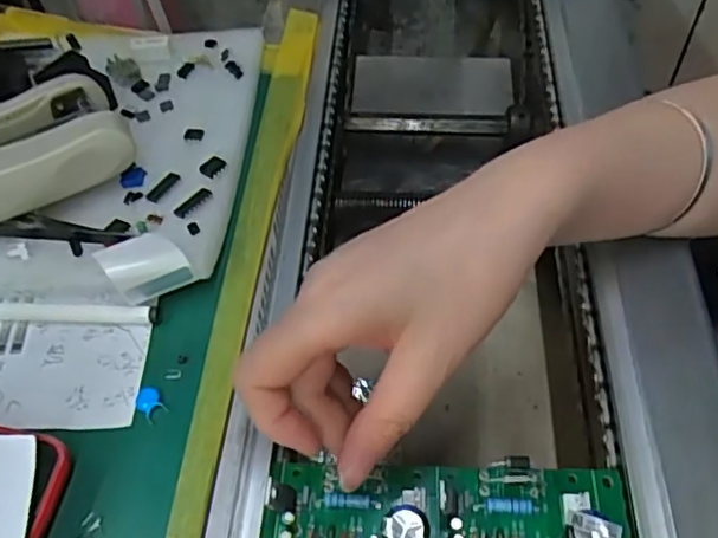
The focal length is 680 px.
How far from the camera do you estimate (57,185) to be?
309mm

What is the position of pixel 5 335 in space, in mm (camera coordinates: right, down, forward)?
(-152, 29, 298)

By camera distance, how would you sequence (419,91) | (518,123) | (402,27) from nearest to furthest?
(518,123)
(419,91)
(402,27)

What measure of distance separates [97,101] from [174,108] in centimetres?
4.3

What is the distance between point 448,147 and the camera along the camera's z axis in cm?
50.9

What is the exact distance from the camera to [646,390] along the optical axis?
0.883 ft

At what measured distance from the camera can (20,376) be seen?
284 millimetres

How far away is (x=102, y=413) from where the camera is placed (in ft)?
0.891

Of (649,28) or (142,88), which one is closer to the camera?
(142,88)

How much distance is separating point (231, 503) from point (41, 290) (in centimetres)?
13.3

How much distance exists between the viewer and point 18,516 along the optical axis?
23.0 cm

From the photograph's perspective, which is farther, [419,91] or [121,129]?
[419,91]

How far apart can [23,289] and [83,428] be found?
0.250 ft

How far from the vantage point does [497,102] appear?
1.907 ft

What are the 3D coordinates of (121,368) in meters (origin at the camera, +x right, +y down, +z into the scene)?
(-0.098, 0.042, 0.284)

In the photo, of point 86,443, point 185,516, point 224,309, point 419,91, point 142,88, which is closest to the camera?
point 185,516

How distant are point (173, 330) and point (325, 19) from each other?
0.857ft

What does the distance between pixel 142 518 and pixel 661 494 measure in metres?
0.189

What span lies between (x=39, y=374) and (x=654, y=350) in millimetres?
257

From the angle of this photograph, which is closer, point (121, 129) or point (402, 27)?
point (121, 129)

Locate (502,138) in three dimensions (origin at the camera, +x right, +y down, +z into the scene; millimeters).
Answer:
(105, -94, 497)

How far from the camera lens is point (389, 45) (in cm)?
70.2

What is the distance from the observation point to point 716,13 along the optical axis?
0.689 meters
